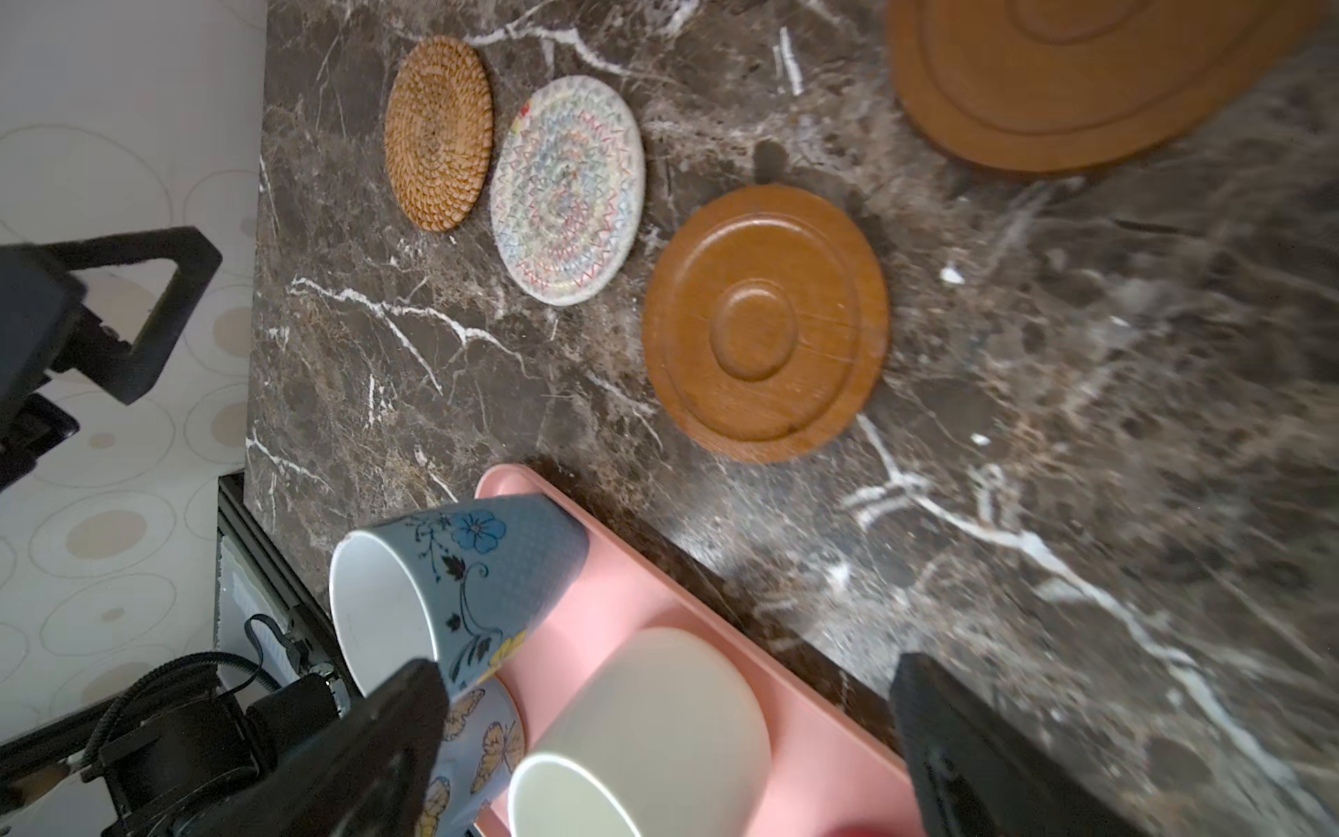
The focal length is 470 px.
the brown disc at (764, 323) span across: 0.107 meters.
